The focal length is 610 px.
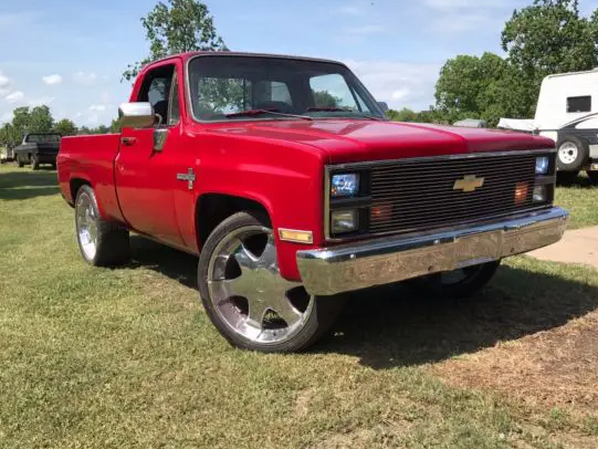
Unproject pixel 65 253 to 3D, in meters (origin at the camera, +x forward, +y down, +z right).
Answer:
(6.76, 0.33, -2.61)

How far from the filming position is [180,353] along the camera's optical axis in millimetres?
3672

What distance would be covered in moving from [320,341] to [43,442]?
5.44ft

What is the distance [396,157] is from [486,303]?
1912 mm

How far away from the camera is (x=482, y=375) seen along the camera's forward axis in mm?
3251

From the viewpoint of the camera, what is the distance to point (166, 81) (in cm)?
476

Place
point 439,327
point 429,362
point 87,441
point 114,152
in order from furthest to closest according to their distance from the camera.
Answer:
point 114,152 > point 439,327 > point 429,362 > point 87,441

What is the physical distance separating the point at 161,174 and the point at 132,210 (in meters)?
0.79

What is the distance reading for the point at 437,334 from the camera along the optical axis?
3.91m

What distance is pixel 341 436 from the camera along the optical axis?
269 cm

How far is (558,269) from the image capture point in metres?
5.48

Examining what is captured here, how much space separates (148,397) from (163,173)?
69.7 inches

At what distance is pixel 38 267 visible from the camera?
19.9 ft

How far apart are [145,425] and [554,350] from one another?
237 centimetres

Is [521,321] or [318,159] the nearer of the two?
[318,159]

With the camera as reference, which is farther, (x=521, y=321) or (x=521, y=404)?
(x=521, y=321)

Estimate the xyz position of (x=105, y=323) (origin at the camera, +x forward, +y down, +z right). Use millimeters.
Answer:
(4247, 693, -1356)

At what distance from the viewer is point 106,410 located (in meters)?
2.94

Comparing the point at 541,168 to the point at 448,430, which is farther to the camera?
the point at 541,168

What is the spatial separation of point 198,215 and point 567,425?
2461 mm

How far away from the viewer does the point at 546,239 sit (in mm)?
3964

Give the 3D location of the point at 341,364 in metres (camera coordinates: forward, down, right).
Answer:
(3.41, 0.78, 0.23)

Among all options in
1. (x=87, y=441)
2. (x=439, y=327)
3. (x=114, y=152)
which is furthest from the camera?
(x=114, y=152)
